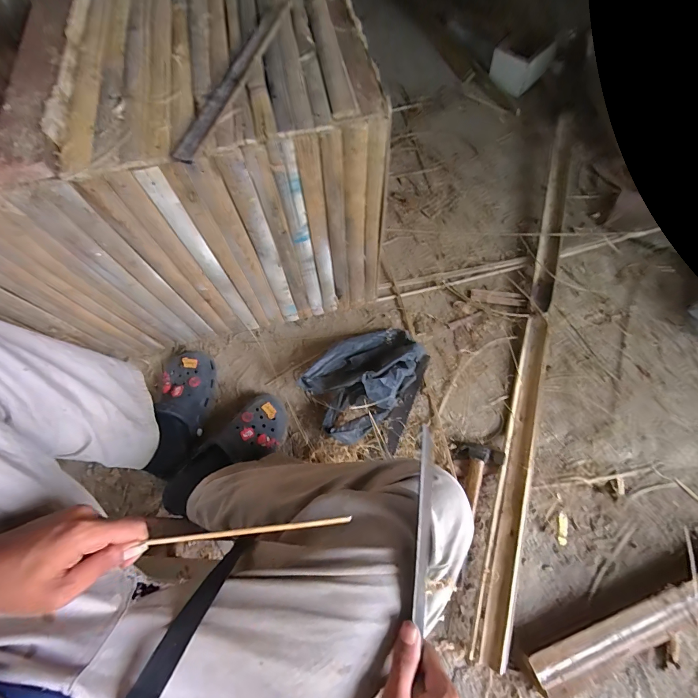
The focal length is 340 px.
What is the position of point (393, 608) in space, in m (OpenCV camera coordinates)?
(0.041, 0.243, 0.319)

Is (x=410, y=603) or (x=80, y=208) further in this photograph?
(x=80, y=208)

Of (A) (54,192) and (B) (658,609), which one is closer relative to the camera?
(A) (54,192)

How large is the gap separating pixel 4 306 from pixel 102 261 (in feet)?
0.634

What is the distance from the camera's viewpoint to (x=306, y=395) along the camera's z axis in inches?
27.80

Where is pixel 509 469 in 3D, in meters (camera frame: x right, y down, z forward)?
(0.306, 0.230, 0.647)

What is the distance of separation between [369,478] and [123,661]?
0.918ft

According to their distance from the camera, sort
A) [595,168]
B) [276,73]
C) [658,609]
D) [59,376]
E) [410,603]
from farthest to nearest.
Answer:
1. [595,168]
2. [658,609]
3. [59,376]
4. [276,73]
5. [410,603]

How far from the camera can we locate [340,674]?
0.304m

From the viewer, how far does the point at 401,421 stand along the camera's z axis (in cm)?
68.1

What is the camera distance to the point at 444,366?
72.2cm

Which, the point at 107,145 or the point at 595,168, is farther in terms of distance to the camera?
the point at 595,168

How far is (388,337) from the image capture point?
717 mm

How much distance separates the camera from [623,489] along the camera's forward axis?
64.7 centimetres

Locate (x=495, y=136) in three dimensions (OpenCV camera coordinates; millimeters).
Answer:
(425, -616, 988)

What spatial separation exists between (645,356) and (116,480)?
1113mm

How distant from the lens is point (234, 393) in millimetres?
714

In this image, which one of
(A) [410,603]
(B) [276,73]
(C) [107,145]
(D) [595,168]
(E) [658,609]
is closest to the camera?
(A) [410,603]

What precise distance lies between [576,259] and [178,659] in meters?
0.989

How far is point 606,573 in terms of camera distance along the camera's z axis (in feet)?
1.968

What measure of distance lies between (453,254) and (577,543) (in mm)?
642

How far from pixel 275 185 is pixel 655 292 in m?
0.877

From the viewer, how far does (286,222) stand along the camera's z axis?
0.476 m
